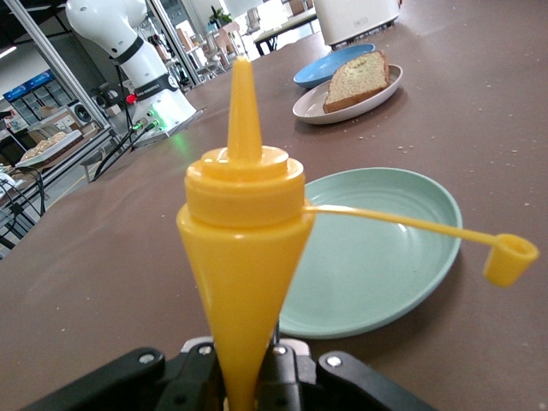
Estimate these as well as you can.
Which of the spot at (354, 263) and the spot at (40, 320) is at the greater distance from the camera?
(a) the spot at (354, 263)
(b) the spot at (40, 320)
(b) the spot at (40, 320)
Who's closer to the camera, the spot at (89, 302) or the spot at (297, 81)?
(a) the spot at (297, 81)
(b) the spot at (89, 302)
(b) the spot at (89, 302)
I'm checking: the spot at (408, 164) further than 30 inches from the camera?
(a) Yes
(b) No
(b) No
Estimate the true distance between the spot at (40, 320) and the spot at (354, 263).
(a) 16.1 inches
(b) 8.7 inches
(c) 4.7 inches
(a) 16.1 inches
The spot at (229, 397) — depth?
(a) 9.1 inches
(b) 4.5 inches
(b) 4.5 inches
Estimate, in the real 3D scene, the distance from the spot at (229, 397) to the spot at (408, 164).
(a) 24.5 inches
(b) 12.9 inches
(b) 12.9 inches
